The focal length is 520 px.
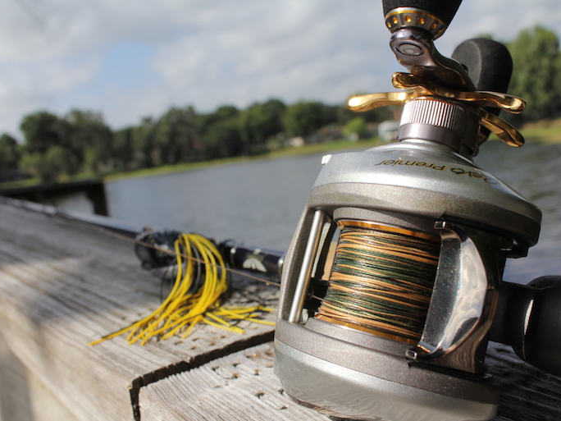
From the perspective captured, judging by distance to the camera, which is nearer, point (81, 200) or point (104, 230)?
point (104, 230)

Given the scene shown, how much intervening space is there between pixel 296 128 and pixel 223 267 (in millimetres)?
66958

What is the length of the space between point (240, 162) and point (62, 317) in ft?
105

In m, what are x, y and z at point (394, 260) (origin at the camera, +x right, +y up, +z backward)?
(0.18, -0.08, -0.82)

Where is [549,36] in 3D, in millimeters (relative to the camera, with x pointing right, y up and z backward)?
(20723, 13375, -39948)

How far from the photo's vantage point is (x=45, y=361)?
1571 millimetres

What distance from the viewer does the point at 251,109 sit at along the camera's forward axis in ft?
198

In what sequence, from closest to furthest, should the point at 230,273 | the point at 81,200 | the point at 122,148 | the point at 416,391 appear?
the point at 416,391, the point at 230,273, the point at 81,200, the point at 122,148

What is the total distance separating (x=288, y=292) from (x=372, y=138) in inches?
1953

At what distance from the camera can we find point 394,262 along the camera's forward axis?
82 centimetres

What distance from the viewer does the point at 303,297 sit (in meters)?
0.90

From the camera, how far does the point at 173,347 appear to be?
1.32 meters

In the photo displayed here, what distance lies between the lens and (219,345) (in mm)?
1282

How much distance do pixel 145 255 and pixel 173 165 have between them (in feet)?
117

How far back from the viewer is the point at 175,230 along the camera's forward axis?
2.02 meters

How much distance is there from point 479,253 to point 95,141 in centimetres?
4318

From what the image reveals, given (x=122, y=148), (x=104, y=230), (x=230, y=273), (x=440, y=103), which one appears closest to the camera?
(x=440, y=103)

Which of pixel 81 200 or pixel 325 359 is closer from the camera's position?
pixel 325 359

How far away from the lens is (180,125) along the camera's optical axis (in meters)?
39.2

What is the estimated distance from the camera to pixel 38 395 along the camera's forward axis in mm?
1760

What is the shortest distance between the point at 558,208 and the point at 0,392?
4493mm

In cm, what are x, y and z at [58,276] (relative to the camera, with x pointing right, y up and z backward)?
(-96, -28, -222)

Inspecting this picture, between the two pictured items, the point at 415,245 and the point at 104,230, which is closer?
the point at 415,245
